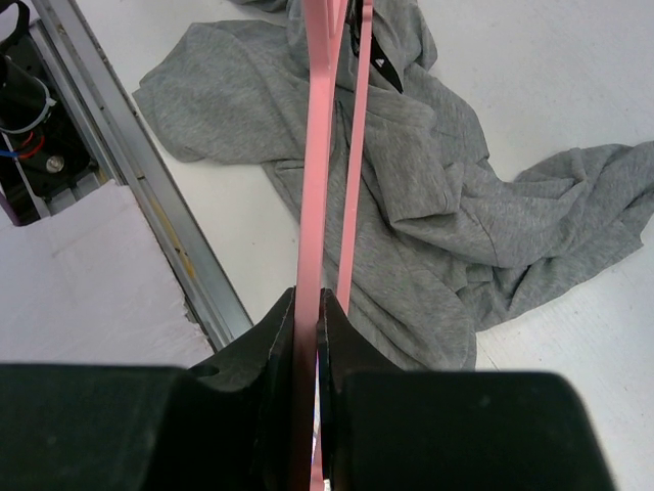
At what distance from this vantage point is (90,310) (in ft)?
1.243

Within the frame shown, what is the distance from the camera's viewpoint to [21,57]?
1.458 ft

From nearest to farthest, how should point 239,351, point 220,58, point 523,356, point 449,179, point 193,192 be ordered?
point 239,351, point 449,179, point 523,356, point 220,58, point 193,192

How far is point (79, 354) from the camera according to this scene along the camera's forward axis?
0.372 metres

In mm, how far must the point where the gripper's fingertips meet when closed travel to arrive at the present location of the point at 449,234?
190

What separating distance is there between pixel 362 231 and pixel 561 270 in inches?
6.53

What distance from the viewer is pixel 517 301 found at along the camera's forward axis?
31.8 centimetres

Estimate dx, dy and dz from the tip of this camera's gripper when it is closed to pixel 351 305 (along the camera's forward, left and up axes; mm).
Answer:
(161, -25, -25)

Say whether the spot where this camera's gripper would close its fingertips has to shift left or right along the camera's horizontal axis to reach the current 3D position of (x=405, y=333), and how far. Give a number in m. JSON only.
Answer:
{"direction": "right", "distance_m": 0.062}

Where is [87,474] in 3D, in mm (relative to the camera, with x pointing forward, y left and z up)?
(28, 17, -16)

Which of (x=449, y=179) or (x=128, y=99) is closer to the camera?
(x=449, y=179)

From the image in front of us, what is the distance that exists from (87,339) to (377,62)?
360 millimetres

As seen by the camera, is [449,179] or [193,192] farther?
[193,192]

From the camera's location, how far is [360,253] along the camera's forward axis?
31.0cm

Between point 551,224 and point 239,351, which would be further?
point 551,224

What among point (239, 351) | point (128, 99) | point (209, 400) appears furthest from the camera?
point (128, 99)

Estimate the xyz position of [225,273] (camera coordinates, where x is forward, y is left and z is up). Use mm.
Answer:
(372, 95, -21)

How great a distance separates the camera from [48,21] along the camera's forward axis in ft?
1.544

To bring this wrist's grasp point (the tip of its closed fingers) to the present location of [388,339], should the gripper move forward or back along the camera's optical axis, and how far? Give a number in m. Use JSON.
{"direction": "forward", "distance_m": 0.148}

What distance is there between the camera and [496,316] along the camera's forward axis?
0.323m

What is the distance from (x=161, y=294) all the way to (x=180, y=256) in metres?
0.040

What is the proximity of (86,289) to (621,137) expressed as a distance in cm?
51.6

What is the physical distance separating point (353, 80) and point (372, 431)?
0.352m

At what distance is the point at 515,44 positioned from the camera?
15.09 inches

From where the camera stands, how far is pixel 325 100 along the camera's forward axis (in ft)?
0.408

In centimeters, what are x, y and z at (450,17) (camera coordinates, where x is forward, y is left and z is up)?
(39.7, -12.3, 23.4)

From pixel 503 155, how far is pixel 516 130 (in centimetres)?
2.8
